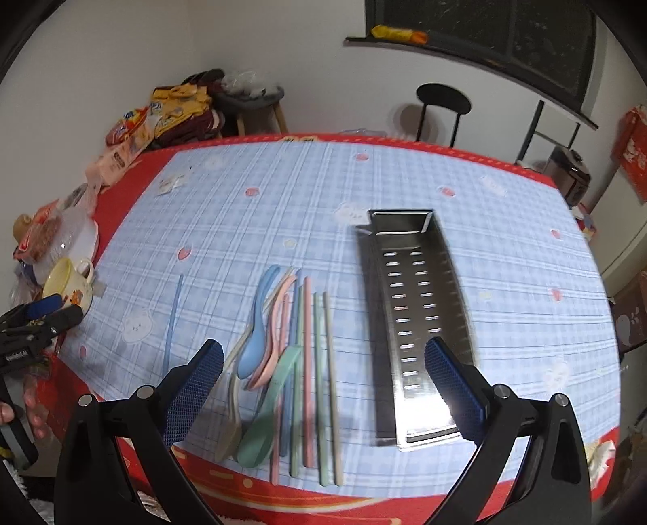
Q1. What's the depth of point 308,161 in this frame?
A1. 46.6 centimeters

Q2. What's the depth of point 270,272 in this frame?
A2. 30.9 centimeters

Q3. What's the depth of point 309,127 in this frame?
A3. 117.9 centimeters

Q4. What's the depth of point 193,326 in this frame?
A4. 28.8 centimeters

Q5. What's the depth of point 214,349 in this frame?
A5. 10.0 centimeters

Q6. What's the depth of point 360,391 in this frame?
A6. 23.9 centimeters

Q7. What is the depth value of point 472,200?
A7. 38.8 centimeters

